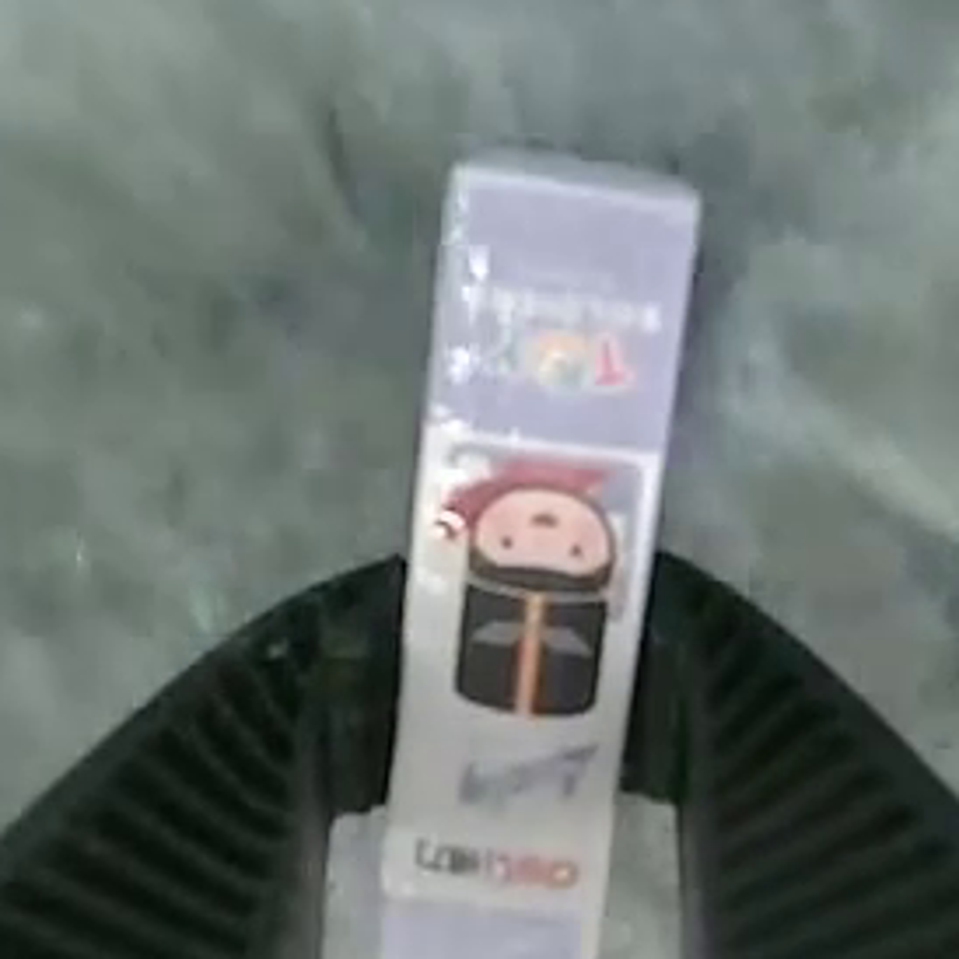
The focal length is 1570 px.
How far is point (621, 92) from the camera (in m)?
0.116
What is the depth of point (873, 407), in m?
0.125
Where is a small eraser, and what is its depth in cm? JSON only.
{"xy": [568, 260], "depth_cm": 10.3}
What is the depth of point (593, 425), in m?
0.108
